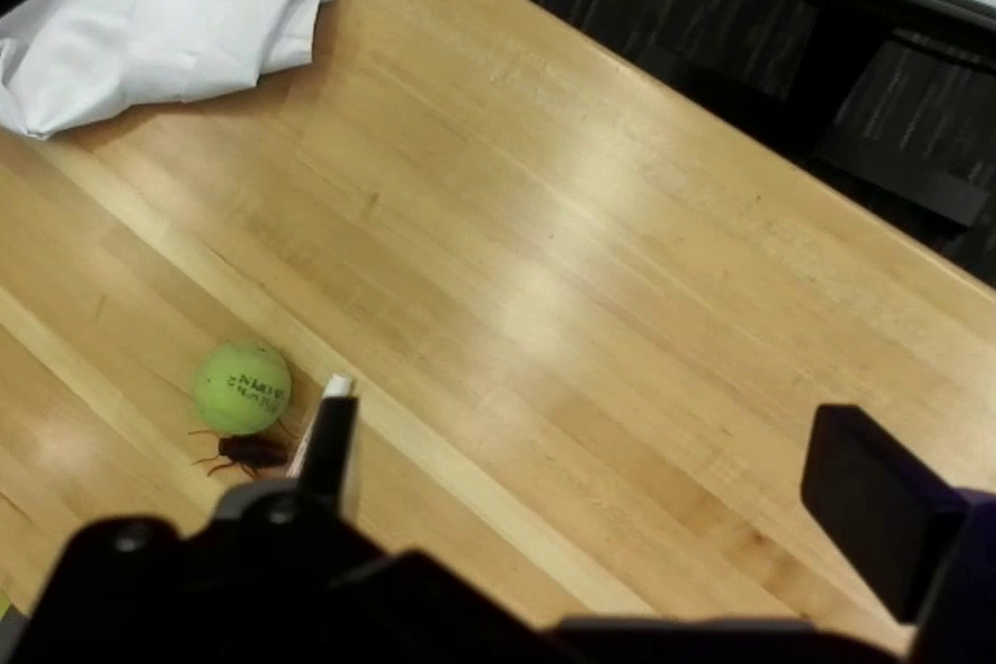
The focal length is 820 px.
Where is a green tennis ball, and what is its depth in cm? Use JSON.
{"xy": [242, 379], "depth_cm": 51.4}
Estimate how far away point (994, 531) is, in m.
0.112
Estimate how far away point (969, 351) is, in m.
0.447
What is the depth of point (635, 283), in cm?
50.0
